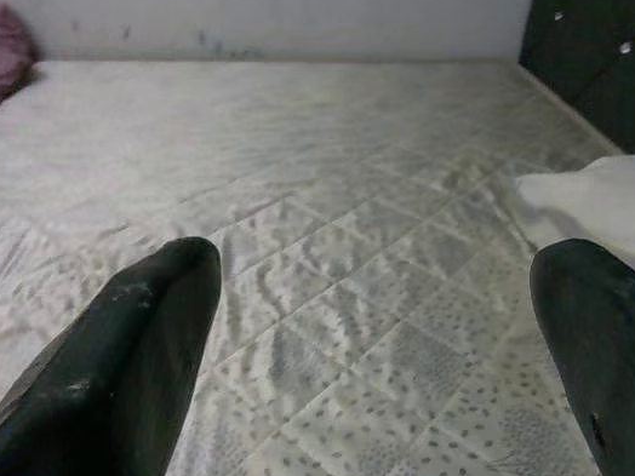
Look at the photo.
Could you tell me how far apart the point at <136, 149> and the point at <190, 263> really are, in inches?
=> Around 34.5 inches.
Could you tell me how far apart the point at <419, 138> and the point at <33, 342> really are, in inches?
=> Around 27.5 inches.
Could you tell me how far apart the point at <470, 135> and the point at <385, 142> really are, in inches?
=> Around 6.8 inches.
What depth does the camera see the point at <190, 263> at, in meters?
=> About 0.090 meters.
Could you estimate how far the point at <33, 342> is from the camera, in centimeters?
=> 55.0 centimeters from the camera.
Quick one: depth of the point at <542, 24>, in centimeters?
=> Approximately 115.3 centimeters.
